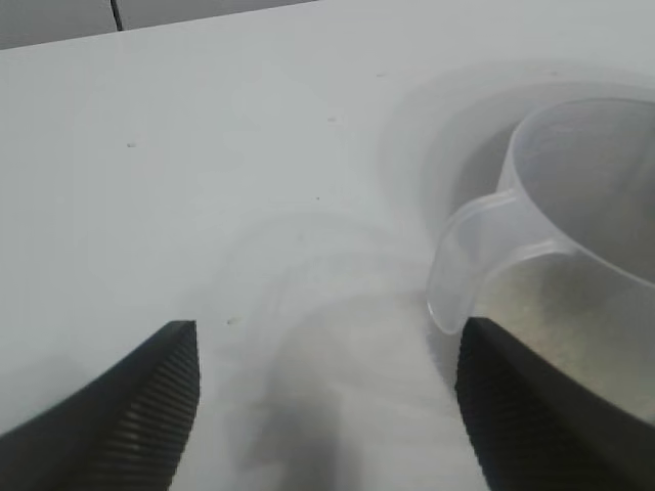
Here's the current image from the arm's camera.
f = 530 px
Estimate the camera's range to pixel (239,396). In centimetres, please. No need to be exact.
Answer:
18 centimeters
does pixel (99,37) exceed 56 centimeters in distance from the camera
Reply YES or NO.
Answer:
NO
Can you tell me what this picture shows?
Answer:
A translucent cup-like object with a handle rests on a pale, lightly speckled surface, with two dark gripper fingers reaching in from the bottom edge.
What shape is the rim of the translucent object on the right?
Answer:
Rounded, like a circle
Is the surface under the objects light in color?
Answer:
Yes, the surface is a pale whitish grey.
